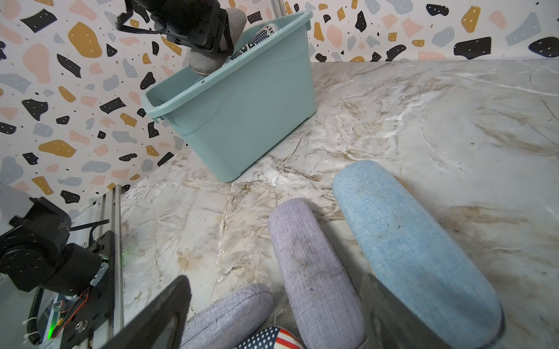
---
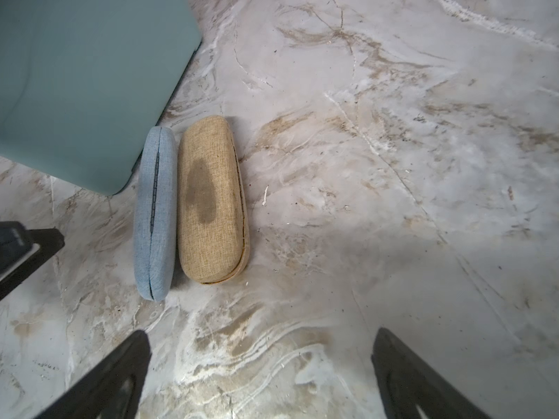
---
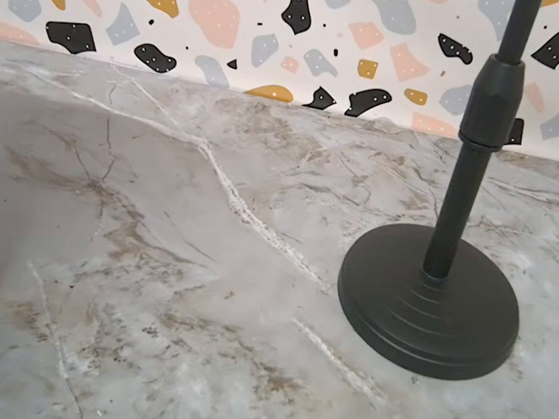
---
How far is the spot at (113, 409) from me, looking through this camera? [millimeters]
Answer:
239
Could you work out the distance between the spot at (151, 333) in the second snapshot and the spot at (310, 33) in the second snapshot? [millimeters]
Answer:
345
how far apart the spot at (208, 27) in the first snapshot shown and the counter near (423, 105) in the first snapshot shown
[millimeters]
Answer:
370
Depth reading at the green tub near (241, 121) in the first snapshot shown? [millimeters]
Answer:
338
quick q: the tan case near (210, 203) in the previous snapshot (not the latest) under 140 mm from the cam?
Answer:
No.
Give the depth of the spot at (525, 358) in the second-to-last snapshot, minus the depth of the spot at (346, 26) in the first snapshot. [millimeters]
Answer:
-409
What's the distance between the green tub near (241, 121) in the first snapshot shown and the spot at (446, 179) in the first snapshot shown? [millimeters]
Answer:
298
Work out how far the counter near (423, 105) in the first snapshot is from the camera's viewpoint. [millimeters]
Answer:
336
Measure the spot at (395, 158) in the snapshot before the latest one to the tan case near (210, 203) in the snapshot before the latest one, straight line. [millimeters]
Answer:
159
